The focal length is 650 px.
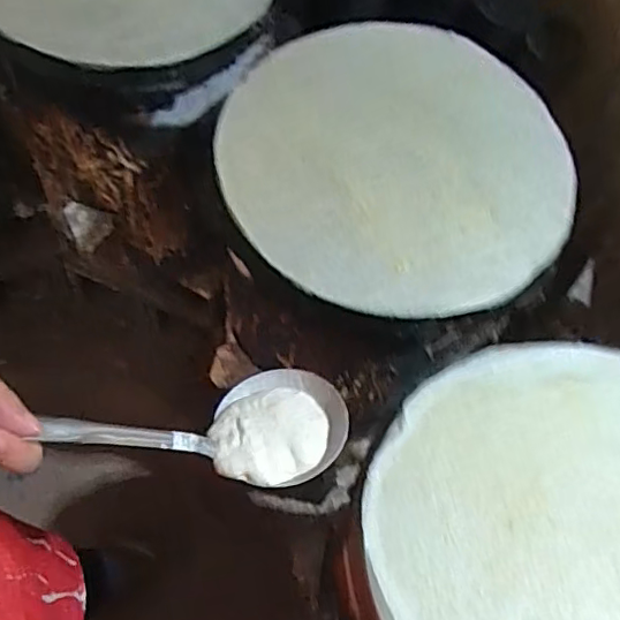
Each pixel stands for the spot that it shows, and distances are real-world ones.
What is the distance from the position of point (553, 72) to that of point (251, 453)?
0.995m

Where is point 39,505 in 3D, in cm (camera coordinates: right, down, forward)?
(-60.1, 43.5, 132.5)

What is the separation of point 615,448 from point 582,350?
100 mm

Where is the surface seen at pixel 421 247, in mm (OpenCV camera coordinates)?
(111, -55, 709)

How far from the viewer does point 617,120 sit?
1189mm

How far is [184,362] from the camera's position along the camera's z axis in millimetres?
1621

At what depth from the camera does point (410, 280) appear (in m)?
0.689

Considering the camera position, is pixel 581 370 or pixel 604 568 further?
pixel 581 370

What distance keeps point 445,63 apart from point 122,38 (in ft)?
1.213

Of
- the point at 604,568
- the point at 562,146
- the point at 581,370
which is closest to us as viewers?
the point at 604,568

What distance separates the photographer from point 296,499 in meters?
1.406

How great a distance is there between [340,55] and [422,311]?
32.6cm

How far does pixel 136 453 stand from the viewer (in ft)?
4.596

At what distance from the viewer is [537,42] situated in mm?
1164

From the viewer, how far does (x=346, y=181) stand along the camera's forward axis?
29.07 inches

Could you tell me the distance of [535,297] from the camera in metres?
0.739

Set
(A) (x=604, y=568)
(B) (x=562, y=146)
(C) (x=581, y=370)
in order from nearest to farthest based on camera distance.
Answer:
(A) (x=604, y=568)
(C) (x=581, y=370)
(B) (x=562, y=146)

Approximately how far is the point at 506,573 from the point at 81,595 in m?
0.575

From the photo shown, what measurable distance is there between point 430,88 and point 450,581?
0.546 metres

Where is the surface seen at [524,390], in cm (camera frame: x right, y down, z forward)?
(19.7, 8.2, 62.1)

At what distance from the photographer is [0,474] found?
1332mm

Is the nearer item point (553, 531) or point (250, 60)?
point (553, 531)
